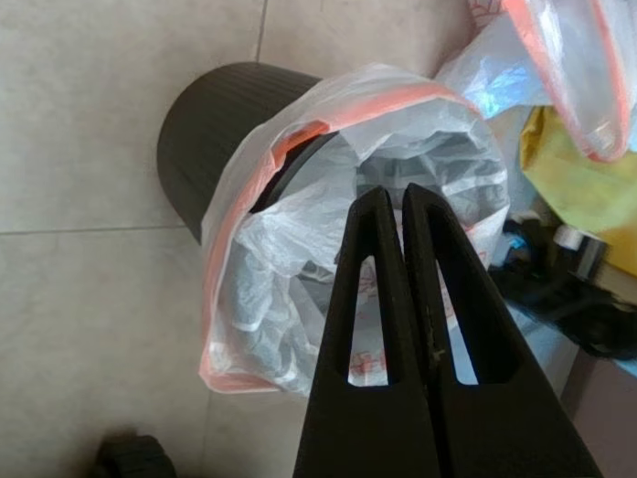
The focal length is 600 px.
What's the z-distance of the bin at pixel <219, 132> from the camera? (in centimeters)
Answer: ~49.2 cm
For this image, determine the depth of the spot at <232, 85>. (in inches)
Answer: ~21.6 in
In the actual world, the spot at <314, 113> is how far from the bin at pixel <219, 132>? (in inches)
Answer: ~5.5 in
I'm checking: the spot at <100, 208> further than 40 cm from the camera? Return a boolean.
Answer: True
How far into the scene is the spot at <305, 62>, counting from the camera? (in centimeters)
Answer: ~66.5 cm
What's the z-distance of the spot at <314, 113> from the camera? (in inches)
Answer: ~14.8 in
